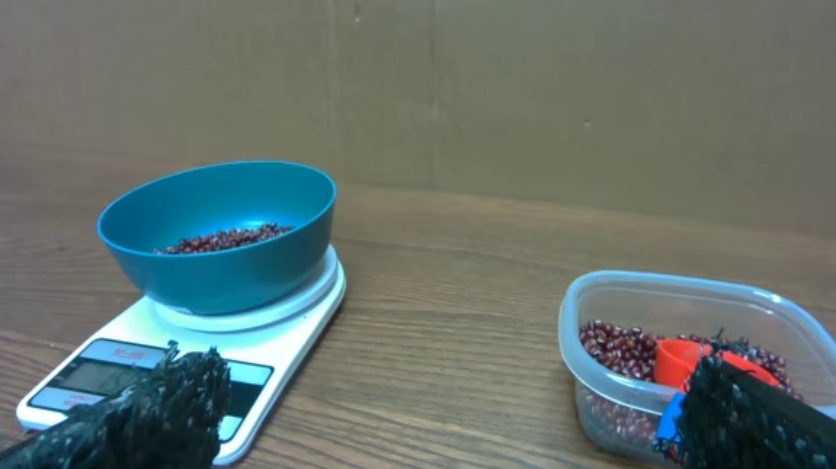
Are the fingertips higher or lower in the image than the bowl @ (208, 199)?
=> lower
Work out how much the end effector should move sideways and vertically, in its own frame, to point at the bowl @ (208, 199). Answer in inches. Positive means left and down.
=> 9.1, 4.0
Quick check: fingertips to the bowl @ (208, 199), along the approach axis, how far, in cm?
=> 31.8
